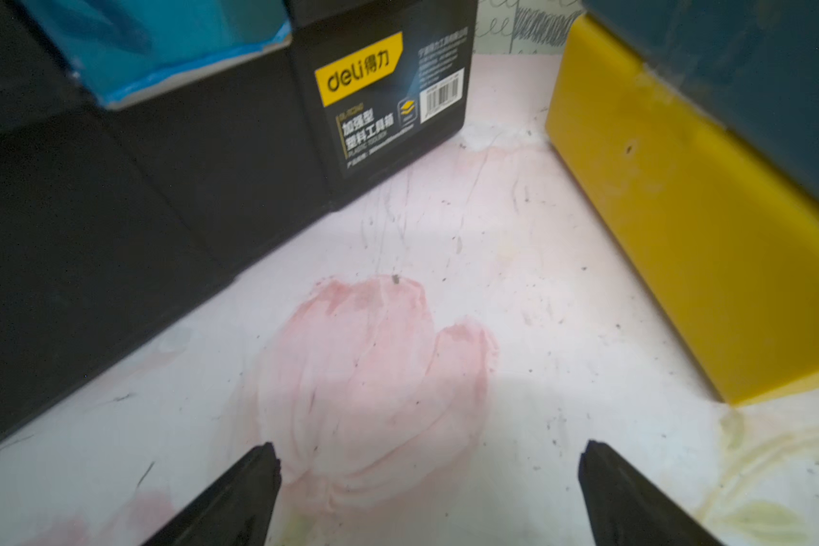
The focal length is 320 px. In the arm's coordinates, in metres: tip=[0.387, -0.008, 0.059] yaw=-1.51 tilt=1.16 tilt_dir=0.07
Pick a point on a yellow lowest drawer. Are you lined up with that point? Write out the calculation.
Yellow lowest drawer: pixel (777, 298)
Where the gripper would land if it went straight down: (433, 489)
Error right in the picture ~ 0.124 m
Error up in the picture ~ 0.046 m
Picture right, in the arm's axes = (cos(yaw), sin(yaw)) = (cos(-1.51), sin(-1.51)) = (0.061, -0.998)
Picture up, in the arm's axes = (-sin(yaw), cos(yaw)) = (0.998, 0.061)
Move = error right * picture right + error up * picture up = 0.124 * (0.061, -0.998) + 0.046 * (0.998, 0.061) = (0.053, -0.121) m
New position = tip + move = (0.387, -0.008) + (0.053, -0.121) = (0.440, -0.129) m
Length of the move = sqrt(0.053**2 + (-0.121)**2) = 0.132 m
Lined up (within 0.02 m)? 0.132 >= 0.02, so no
